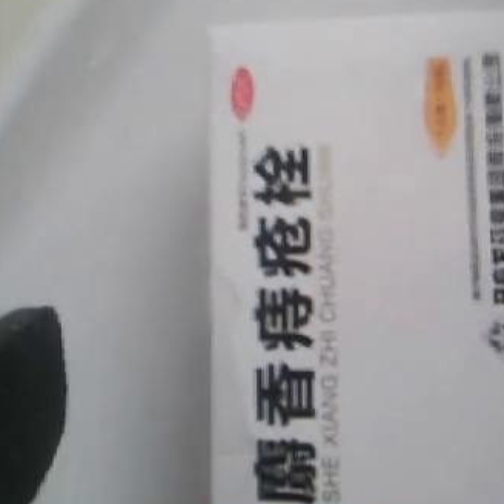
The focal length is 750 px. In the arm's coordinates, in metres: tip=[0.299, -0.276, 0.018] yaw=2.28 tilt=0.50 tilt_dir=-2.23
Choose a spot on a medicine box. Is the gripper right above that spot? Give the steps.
Medicine box: at (389, 277)
Going straight down, the gripper lands at: (373, 367)
Error right in the picture ≈ 0.003 m
Error up in the picture ≈ 0.014 m
Picture right, in the arm's axes = (cos(yaw), sin(yaw)) = (cos(2.28), sin(2.28)) = (-0.651, 0.759)
Picture up, in the arm's axes = (-sin(yaw), cos(yaw)) = (-0.759, -0.651)
Move = error right * picture right + error up * picture up = 0.003 * (-0.651, 0.759) + 0.014 * (-0.759, -0.651) = (-0.013, -0.007) m
New position = tip + move = (0.299, -0.276) + (-0.013, -0.007) = (0.286, -0.283) m
Distance to move = sqrt((-0.013)^2 + (-0.007)^2) = 0.015 m
Lined up (within 0.02 m)? 0.015 < 0.02, so yes
